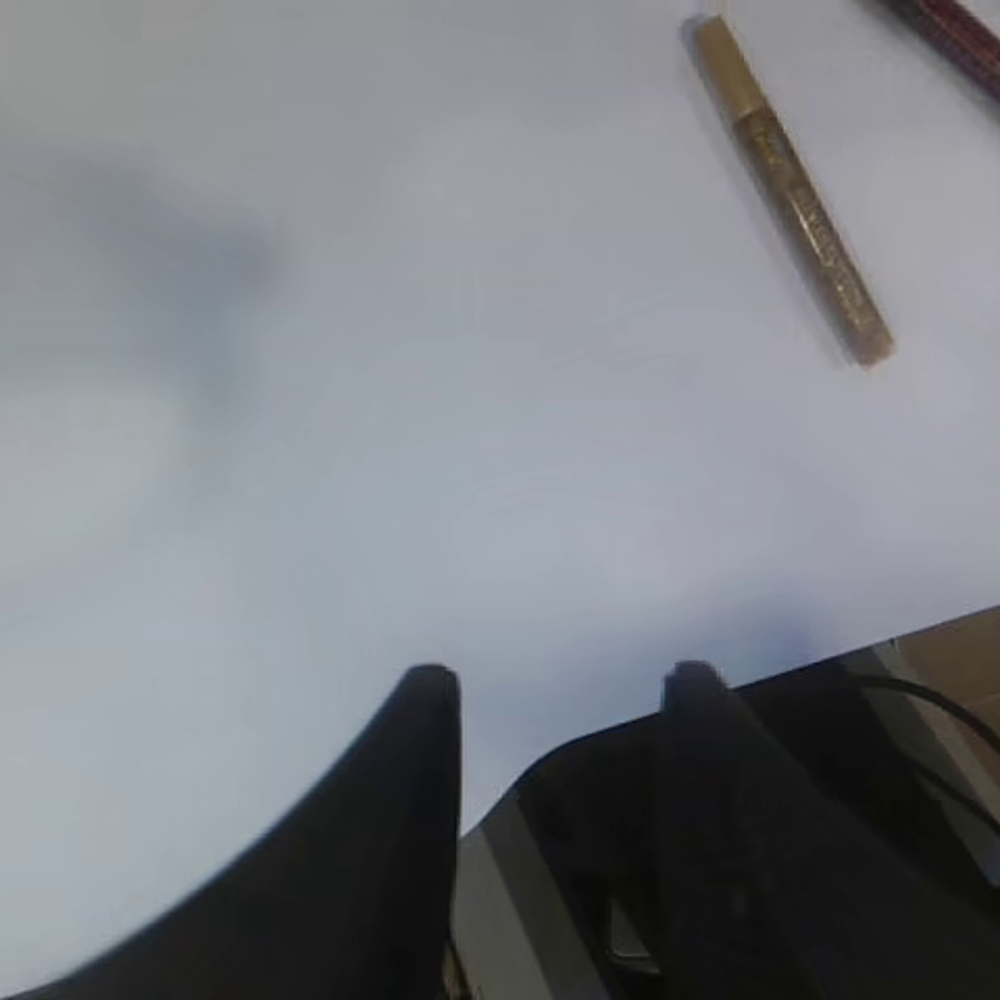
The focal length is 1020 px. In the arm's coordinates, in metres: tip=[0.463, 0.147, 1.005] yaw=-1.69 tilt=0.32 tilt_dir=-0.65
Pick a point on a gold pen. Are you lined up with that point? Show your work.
Gold pen: pixel (786, 186)
Going straight down, the gripper lands at: (441, 493)
Error right in the image ≈ 0.116 m
Error up in the image ≈ 0.106 m
Image right, in the arm's axes = (cos(yaw), sin(yaw)) = (cos(-1.69), sin(-1.69)) = (-0.119, -0.993)
Image up, in the arm's axes = (-sin(yaw), cos(yaw)) = (0.993, -0.119)
Move = error right × image right + error up × image up = 0.116 × (-0.119, -0.993) + 0.106 × (0.993, -0.119) = (0.091, -0.128) m
Goal = tip + move = (0.463, 0.147) + (0.091, -0.128) = (0.554, 0.019) m
Distance to move = √(0.091² + (-0.128)²) = 0.157 m
Lined up (within 0.02 m)? 0.157 ≥ 0.02, so no
